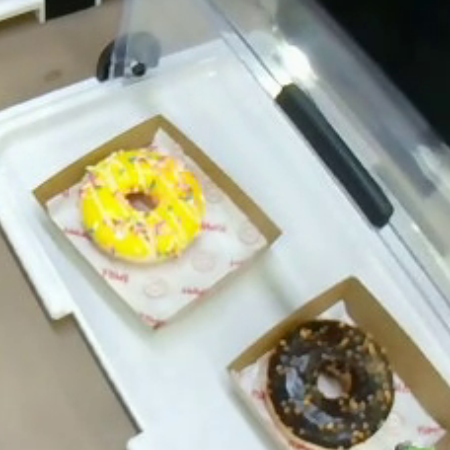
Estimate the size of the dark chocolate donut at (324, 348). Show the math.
True span ≈ 9.0 cm
Edge pixels: (269, 364), (391, 405)
Span in the image = √((391 − 269)² + (405 − 364)²) = 129 px
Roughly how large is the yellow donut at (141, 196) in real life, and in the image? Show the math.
True span ≈ 9.0 cm
Edge pixels: (81, 205), (202, 205)
Span in the image = 202 − 81 = 121 px
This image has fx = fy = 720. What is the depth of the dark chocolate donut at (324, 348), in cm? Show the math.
Distance = focal length × true span ÷ span in the image = 720 × 9.0 ÷ 129 = 50.2 cm
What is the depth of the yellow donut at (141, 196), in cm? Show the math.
Distance = focal length × true span ÷ span in the image = 720 × 9.0 ÷ 121 = 53.6 cm
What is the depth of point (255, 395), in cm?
49.2
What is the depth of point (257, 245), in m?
0.547
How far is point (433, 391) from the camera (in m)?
0.499
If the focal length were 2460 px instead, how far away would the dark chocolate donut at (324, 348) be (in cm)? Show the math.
Distance = focal length × true span ÷ span in the image = 2460 × 9.0 ÷ 129 = 171.6 cm
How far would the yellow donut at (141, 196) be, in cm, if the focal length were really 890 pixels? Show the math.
Distance = focal length × true span ÷ span in the image = 890 × 9.0 ÷ 121 = 66.2 cm
